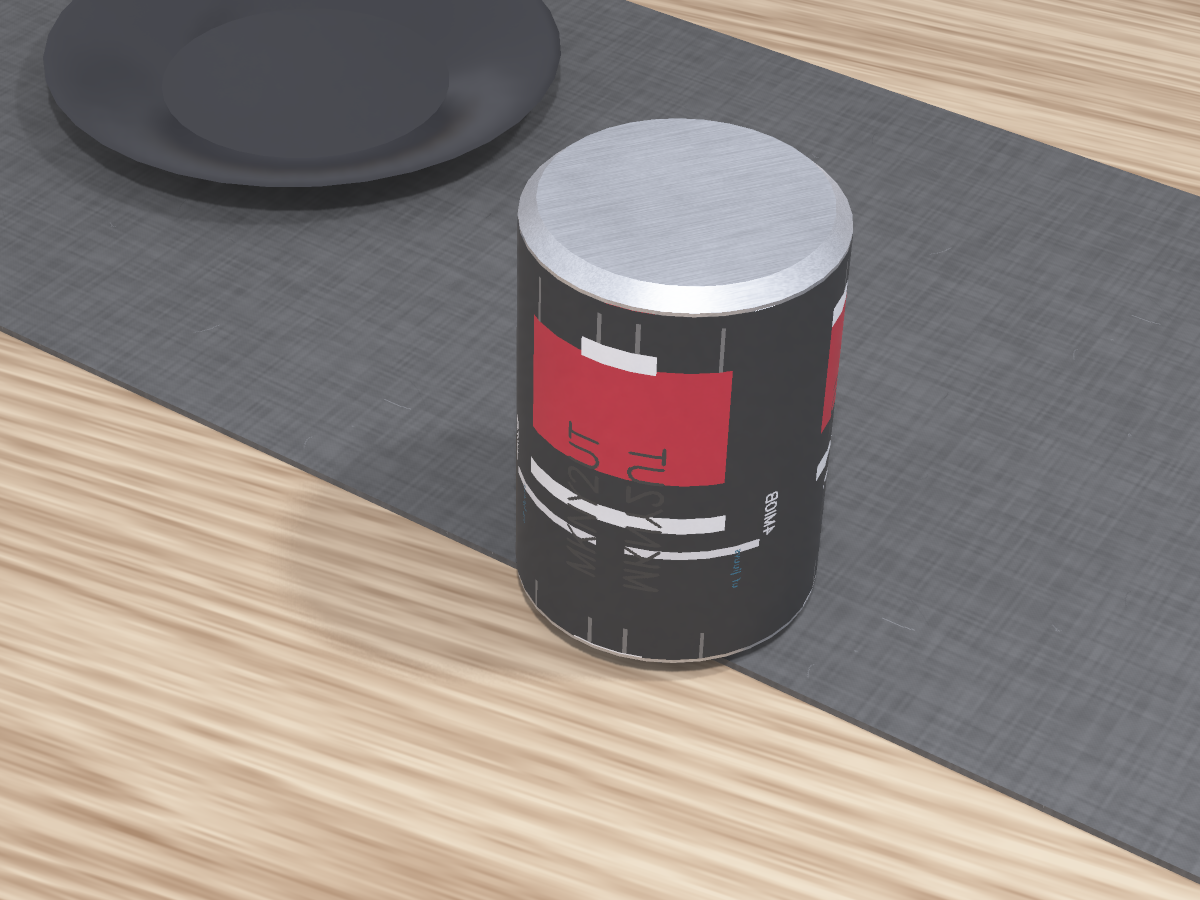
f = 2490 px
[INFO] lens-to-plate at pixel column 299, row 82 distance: 78 cm
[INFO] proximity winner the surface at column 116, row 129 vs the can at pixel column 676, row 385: The can at pixel column 676, row 385
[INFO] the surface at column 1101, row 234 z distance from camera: 74 cm
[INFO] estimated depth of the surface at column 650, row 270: 53 cm
